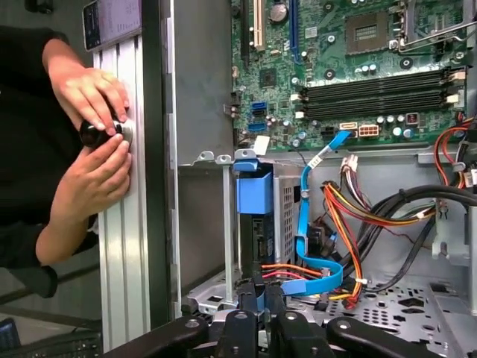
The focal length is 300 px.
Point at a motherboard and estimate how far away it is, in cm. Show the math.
Pixel: (375, 68)
Edge pixels: (232, 75), (466, 75)
Span in pixels = 466 − 232 = 234 px
Real span ≈ 24.5 cm
Depth = focal length × real span / span in pixels = 300 × 24.5 / 234 = 31.4 cm
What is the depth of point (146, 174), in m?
0.24
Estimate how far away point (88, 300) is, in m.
1.53
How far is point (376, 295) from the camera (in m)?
0.29
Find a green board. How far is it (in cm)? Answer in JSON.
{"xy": [323, 20], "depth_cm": 33.3}
